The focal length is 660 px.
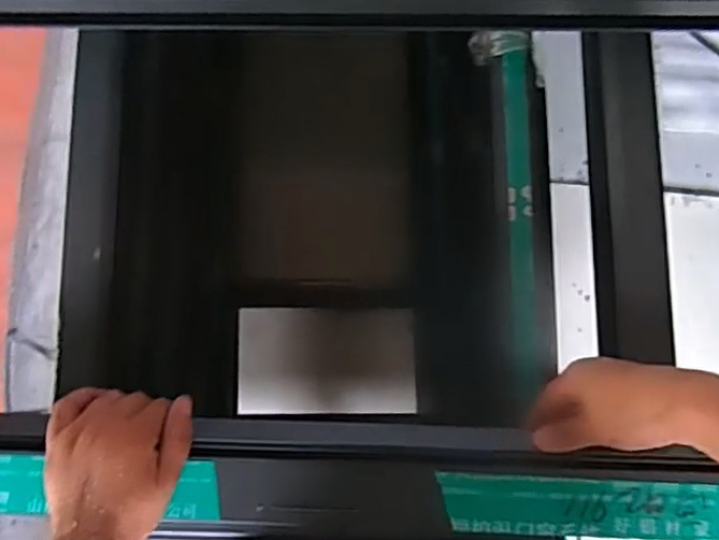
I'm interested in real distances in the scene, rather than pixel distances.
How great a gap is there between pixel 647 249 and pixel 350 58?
1.10m

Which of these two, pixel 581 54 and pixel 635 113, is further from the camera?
pixel 581 54

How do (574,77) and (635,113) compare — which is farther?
(574,77)

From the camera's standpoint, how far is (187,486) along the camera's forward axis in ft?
1.63

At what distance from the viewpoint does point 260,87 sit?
1523 millimetres

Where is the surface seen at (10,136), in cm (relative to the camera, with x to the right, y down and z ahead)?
(-79.8, -30.9, 147.1)

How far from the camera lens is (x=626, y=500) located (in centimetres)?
49.7

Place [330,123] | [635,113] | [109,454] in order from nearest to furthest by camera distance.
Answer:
1. [109,454]
2. [635,113]
3. [330,123]

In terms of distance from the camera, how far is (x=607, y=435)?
451 mm

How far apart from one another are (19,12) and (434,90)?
27.11 inches

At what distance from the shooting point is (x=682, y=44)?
4.938ft

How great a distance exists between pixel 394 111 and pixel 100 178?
1105mm

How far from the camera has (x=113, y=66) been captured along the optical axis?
2.009 ft

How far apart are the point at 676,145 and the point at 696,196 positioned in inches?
4.56

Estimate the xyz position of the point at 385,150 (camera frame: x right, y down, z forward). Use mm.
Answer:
(63, -306, 1650)

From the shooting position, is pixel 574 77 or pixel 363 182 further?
pixel 363 182

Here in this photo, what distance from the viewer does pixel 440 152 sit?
1.10 m

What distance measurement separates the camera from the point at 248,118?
1538 mm

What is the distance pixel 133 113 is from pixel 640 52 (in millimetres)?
493

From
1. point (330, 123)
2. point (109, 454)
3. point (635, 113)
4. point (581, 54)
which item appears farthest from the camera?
point (330, 123)

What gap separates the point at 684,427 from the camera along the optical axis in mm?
410

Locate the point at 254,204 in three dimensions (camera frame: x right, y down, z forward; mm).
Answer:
(-260, -164, 1606)

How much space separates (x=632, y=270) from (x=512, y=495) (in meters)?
0.23
